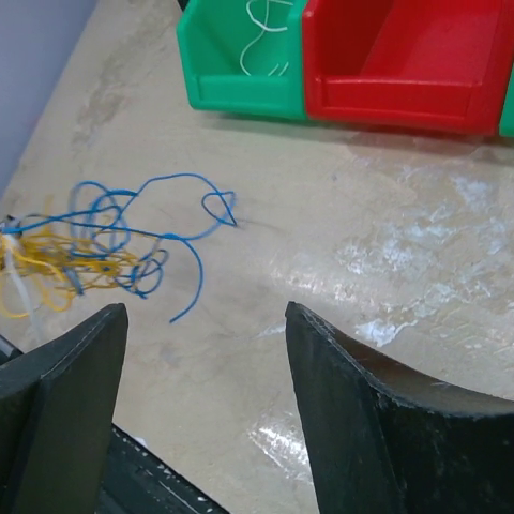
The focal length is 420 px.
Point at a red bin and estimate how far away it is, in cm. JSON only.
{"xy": [407, 63], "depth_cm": 29.6}
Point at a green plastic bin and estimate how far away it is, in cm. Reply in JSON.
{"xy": [216, 29], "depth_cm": 36.0}
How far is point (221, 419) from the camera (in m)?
0.292
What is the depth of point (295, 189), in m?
0.320
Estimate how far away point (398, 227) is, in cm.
26.6
